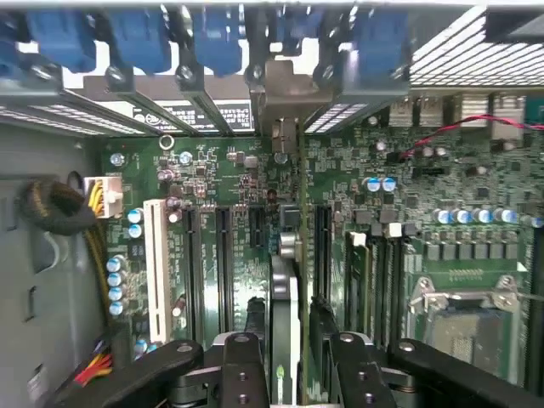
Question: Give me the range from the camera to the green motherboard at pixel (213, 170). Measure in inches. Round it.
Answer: 8 in, roughly.

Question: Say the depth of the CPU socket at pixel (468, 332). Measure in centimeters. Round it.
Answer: I'd estimate 22 cm.

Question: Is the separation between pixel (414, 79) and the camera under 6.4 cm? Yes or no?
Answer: No

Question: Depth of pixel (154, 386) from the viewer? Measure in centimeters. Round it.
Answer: It's 8 cm away.

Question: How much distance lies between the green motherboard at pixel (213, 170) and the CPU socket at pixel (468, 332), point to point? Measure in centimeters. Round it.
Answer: Looks like 20 cm.

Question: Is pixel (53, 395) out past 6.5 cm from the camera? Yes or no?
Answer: Yes

